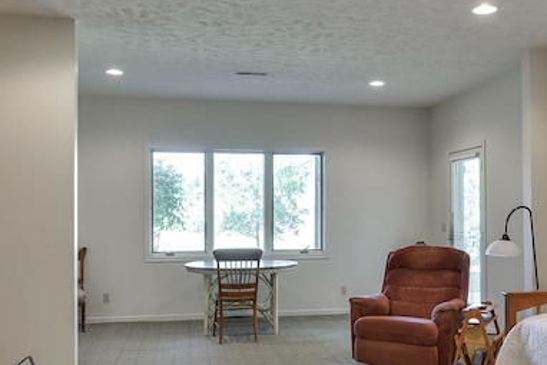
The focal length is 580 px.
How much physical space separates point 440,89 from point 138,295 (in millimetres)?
4197

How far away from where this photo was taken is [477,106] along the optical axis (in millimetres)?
6138

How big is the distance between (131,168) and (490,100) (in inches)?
161

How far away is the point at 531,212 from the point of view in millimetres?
4584

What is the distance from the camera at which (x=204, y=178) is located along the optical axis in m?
7.19

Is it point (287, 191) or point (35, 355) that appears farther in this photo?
point (287, 191)

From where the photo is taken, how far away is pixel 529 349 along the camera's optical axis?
3.23 meters

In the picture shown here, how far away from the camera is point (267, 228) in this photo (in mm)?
7272

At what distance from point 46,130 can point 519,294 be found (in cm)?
334

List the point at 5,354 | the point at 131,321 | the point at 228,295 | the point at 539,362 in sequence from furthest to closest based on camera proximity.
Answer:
the point at 131,321
the point at 228,295
the point at 5,354
the point at 539,362

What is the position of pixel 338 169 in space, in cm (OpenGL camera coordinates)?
(84, 16, -739)

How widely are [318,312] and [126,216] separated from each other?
8.50ft

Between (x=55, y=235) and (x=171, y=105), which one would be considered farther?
(x=171, y=105)

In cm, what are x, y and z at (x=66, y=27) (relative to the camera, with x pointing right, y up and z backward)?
(-141, 106, -427)

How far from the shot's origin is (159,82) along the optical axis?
623 centimetres

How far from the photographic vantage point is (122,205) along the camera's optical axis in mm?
6979

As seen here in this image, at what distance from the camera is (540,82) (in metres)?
4.72

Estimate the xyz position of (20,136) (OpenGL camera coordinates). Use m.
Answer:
(-1.68, 0.30, -4.13)

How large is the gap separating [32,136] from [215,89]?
107 inches

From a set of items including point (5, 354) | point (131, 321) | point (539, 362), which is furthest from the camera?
point (131, 321)

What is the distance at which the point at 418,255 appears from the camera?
5016 millimetres

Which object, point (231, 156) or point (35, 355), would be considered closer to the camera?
point (35, 355)

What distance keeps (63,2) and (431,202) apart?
16.7 feet
